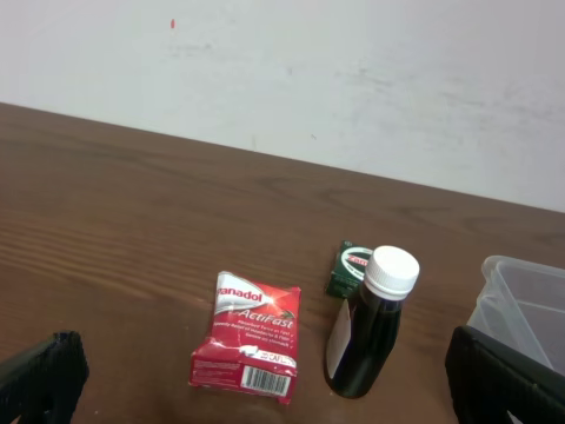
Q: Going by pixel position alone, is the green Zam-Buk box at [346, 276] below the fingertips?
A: No
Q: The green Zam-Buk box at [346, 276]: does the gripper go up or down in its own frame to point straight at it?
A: Down
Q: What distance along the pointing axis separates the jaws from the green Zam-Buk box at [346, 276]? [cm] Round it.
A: 22 centimeters
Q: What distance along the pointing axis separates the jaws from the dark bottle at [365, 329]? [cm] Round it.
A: 11 centimeters
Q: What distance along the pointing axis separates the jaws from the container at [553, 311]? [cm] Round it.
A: 15 centimeters
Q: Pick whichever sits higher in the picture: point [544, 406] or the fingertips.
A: The fingertips
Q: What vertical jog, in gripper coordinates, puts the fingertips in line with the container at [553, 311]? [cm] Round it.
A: 12 centimeters down
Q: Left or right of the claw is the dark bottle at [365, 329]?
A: Right
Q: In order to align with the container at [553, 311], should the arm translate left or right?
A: Right
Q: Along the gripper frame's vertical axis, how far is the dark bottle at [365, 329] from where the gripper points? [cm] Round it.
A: 10 centimeters down
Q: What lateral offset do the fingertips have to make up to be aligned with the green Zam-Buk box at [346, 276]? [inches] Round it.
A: 3 inches to the right
